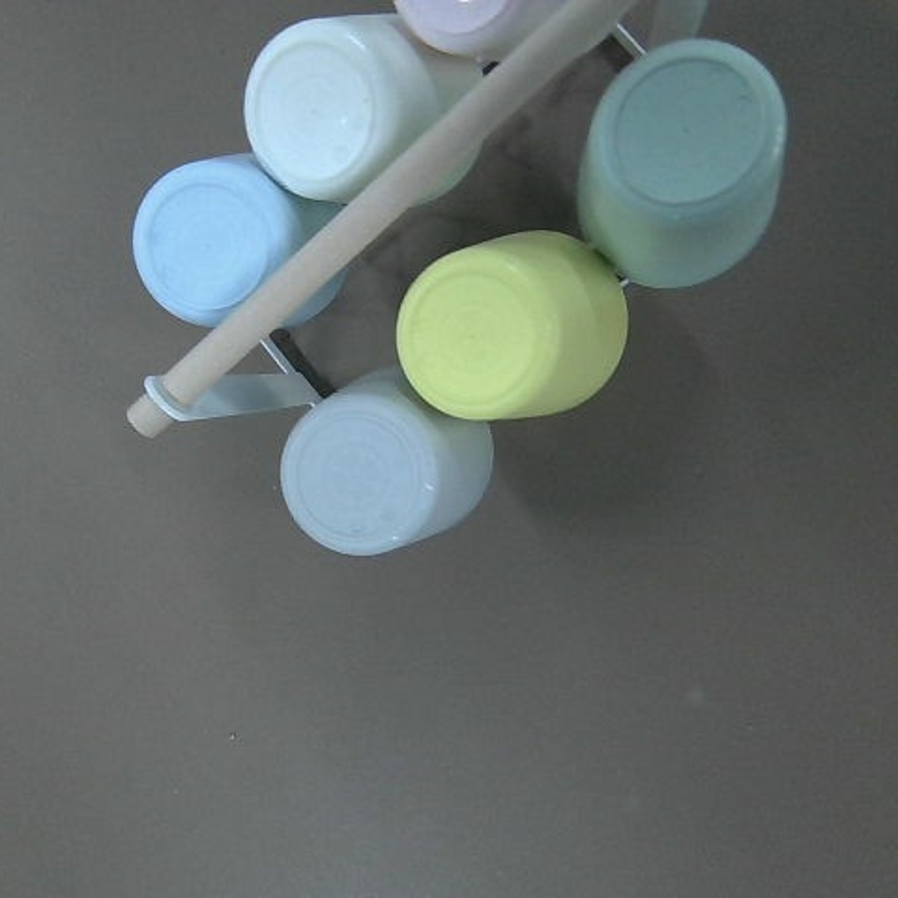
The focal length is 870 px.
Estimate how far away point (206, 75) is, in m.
0.46
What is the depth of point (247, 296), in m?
0.30
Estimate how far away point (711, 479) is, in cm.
42.1
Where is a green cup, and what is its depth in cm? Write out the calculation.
Position in the image: (681, 159)
Edge pixels: (584, 149), (780, 177)
Apparent size = √((780 − 584)² + (177 − 149)²) = 198 px
Actual size ≈ 6.0 cm
Distance from the camera = focal length × actual size ÷ apparent size = 870 × 6.0 ÷ 198 = 26.4 cm
